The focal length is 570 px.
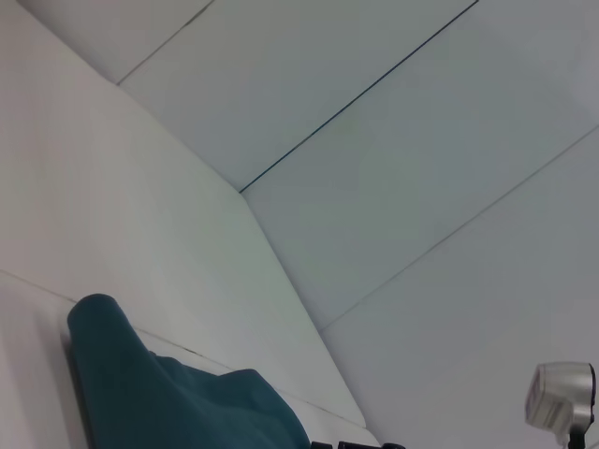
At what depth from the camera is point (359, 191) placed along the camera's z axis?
3.695ft

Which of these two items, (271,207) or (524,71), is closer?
(524,71)

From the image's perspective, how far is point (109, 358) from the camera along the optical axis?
369 millimetres

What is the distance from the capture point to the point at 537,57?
40.69 inches

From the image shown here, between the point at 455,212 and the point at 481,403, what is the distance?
32.4 centimetres

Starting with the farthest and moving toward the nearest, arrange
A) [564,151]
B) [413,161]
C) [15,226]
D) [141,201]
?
1. [413,161]
2. [564,151]
3. [141,201]
4. [15,226]

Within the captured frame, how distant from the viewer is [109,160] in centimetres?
70.3

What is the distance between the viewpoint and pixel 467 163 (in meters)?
1.027

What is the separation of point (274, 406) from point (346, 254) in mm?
568

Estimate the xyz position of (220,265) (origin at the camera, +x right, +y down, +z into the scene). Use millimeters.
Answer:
(-103, 52, 802)

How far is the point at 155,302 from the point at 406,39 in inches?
32.81

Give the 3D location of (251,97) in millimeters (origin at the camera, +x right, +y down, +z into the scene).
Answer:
(-82, -254, 1107)

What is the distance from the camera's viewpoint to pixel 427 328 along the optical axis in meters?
0.957

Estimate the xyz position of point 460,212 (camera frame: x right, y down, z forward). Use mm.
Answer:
(293, -28, 1001)

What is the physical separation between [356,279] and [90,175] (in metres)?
0.572

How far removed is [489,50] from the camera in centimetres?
108.6

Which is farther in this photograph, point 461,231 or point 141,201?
point 461,231

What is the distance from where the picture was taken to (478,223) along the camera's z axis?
3.215 feet

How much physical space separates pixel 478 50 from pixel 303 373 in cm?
70.6

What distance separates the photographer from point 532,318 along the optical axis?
880 millimetres

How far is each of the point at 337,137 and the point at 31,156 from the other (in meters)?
0.762

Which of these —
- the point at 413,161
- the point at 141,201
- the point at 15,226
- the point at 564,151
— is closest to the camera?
the point at 15,226
